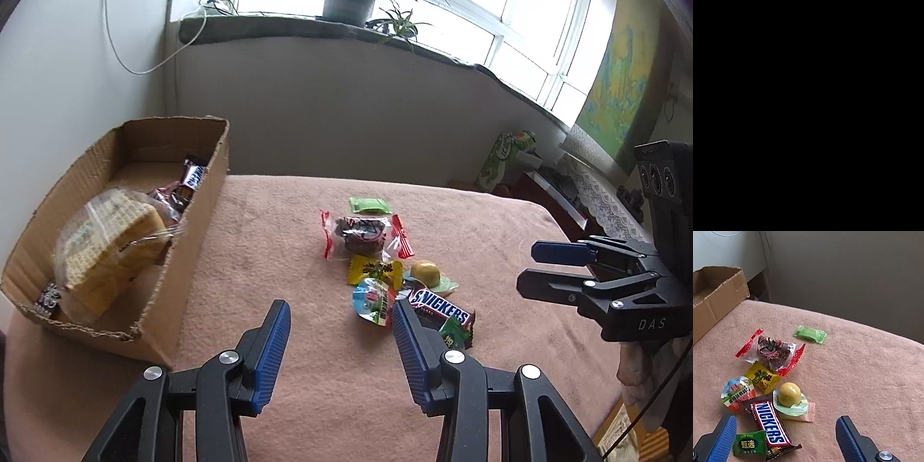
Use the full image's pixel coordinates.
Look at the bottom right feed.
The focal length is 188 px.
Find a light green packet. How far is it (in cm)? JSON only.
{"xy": [811, 334], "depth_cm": 27.0}
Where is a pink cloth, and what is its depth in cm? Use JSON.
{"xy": [905, 390], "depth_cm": 19.9}
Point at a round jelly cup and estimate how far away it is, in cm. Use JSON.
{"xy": [736, 392], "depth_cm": 21.6}
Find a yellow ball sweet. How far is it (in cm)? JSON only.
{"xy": [789, 395], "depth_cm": 20.0}
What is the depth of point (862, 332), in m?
0.265
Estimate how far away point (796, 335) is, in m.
0.279
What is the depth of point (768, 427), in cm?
18.3
